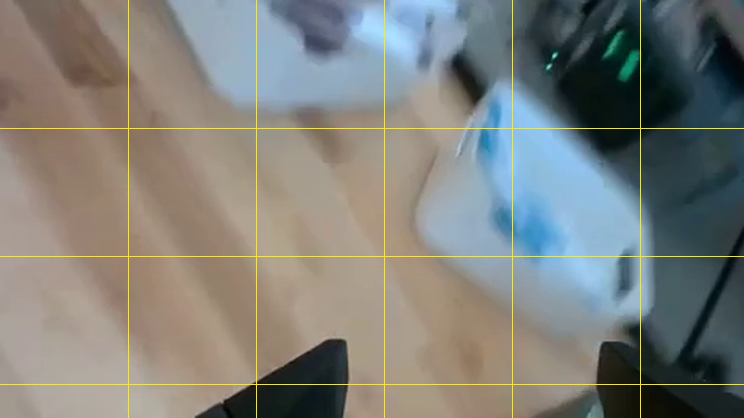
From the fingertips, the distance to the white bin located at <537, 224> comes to 13 inches.
